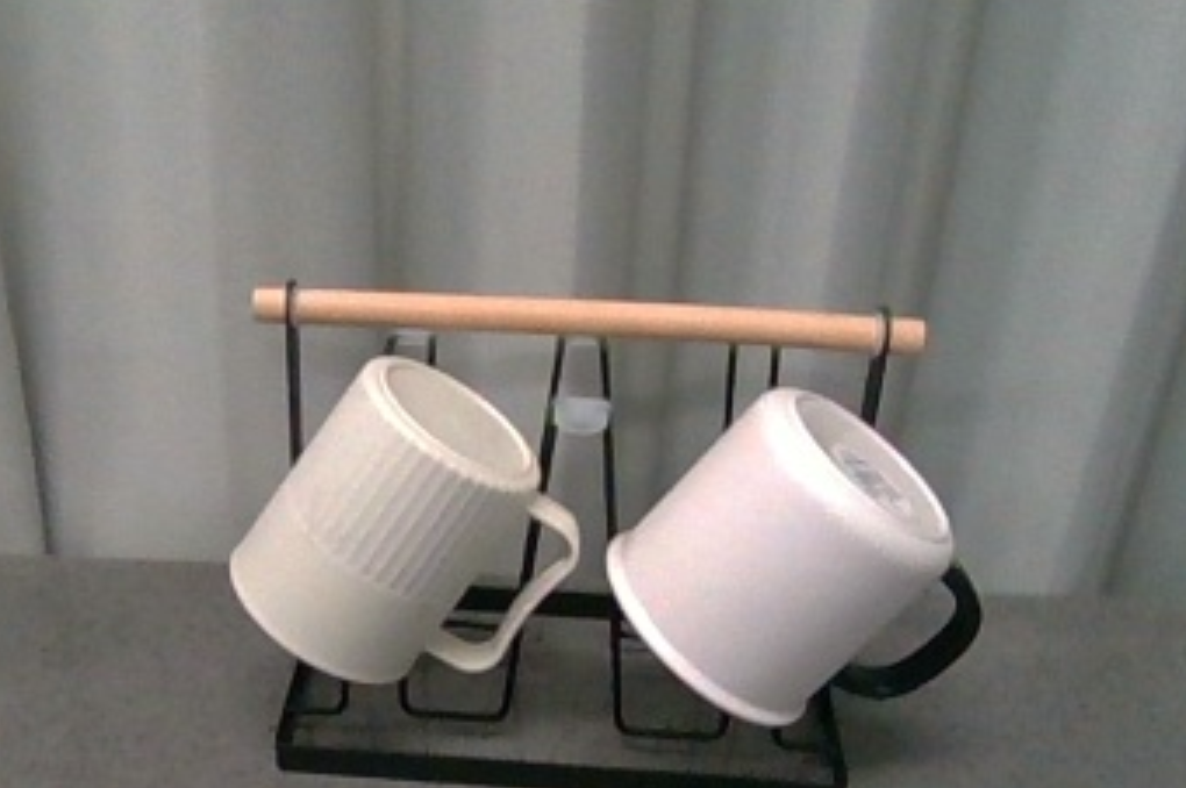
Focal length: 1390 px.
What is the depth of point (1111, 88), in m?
0.574
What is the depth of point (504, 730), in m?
0.579
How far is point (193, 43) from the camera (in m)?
0.570
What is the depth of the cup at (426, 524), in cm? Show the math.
Real size ~ 11.2 cm
Edge pixels: (322, 670), (501, 421)
Size in the image = sqrt((501 - 322)**2 + (670 - 421)**2) = 307 px
Depth = focal length * real size / size in the image = 1390 * 11.2 / 307 = 50.7 cm
